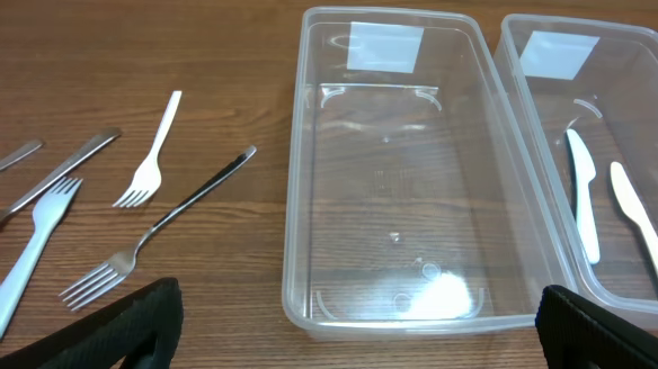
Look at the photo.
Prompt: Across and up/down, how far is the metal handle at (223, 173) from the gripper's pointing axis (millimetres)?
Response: Left by 138 mm; down by 95 mm

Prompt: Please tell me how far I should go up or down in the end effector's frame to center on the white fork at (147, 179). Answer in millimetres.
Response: Down by 94 mm

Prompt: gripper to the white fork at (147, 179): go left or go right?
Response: Left

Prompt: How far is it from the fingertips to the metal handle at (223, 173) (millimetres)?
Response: Roughly 305 mm

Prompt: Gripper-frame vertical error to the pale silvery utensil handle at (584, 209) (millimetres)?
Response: Down by 130 mm

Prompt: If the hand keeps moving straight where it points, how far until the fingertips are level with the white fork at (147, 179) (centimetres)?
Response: Roughly 24.1 cm

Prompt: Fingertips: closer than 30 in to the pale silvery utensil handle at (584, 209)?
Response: Yes

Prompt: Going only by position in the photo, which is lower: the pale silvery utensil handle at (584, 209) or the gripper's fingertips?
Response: The gripper's fingertips

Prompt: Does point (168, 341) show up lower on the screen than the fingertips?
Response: Yes

